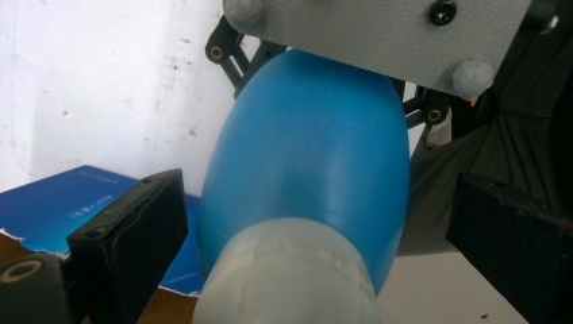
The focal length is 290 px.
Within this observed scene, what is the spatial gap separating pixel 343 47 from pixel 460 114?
0.58m

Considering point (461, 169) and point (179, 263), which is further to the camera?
point (461, 169)

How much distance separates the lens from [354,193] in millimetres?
54

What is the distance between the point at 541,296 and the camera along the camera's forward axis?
75 mm

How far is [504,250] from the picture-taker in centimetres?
8.5

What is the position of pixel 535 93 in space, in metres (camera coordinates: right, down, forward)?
(0.359, -0.099, 0.420)

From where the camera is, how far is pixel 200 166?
363 mm

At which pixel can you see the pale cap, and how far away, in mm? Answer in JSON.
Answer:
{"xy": [291, 277], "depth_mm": 39}

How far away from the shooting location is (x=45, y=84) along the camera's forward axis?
343mm

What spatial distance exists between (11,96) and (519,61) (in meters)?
0.68

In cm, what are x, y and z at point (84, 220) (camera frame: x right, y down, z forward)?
(-17.9, 5.2, 25.8)

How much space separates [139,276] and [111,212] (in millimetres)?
20

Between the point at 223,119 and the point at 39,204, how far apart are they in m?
0.19

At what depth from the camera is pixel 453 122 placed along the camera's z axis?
1.803ft

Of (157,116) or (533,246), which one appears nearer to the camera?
(533,246)

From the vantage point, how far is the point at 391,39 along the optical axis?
0.04 m

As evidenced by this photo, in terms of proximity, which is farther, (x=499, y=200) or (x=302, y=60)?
(x=499, y=200)

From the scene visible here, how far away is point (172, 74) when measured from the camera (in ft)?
1.10
